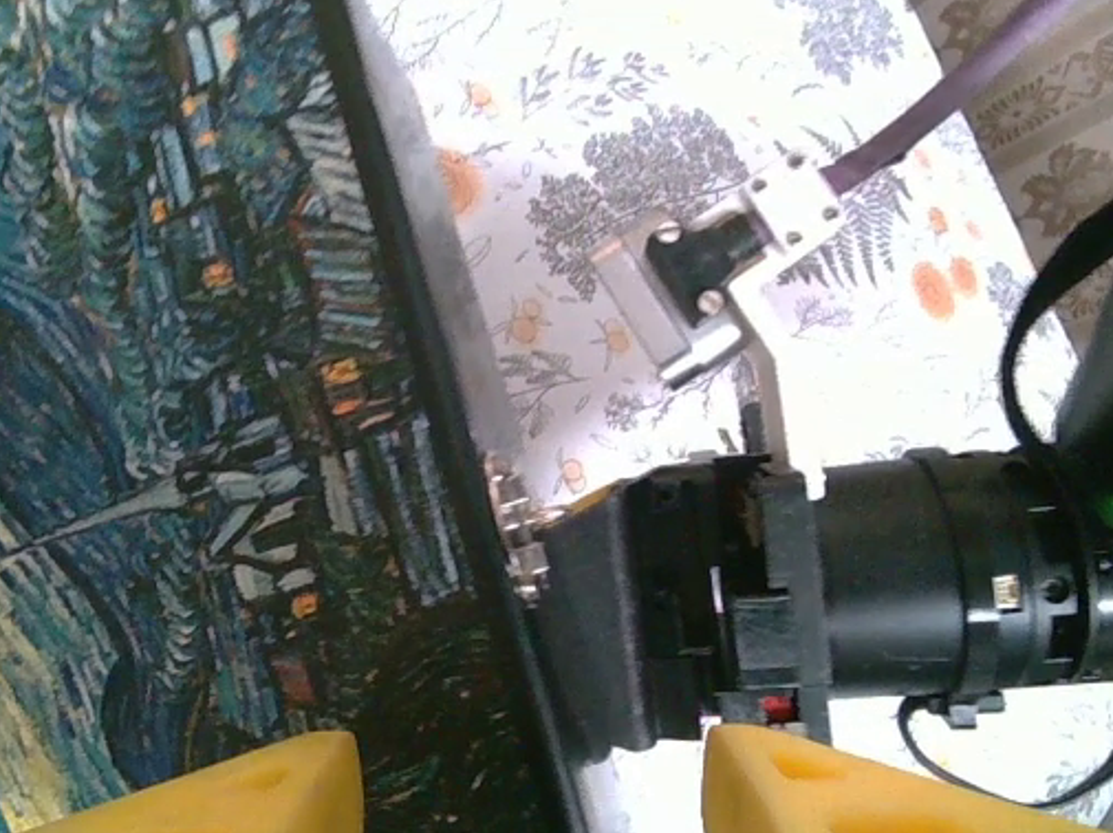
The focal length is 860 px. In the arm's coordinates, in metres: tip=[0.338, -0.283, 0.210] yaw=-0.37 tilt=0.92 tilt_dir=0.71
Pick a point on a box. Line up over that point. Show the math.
Box: pixel (69, 362)
Where the gripper would land: (190, 753)
Gap right in the image ≈ -0.050 m
Gap up in the image ≈ 0.049 m
Image right, in the arm's axes = (cos(yaw), sin(yaw)) = (cos(-0.37), sin(-0.37)) = (0.932, -0.362)
Image up, in the arm's axes = (-sin(yaw), cos(yaw)) = (0.362, 0.932)
Move = gap right × image right + gap up × image up = -0.050 × (0.932, -0.362) + 0.049 × (0.362, 0.932) = (-0.029, 0.064) m
Target = tip + move = (0.338, -0.283) + (-0.029, 0.064) = (0.309, -0.219) m
Length of the move = √((-0.029)² + 0.064²) = 0.070 m
Lined up to begin with (within 0.02 m)? 0.070 ≥ 0.02, so no
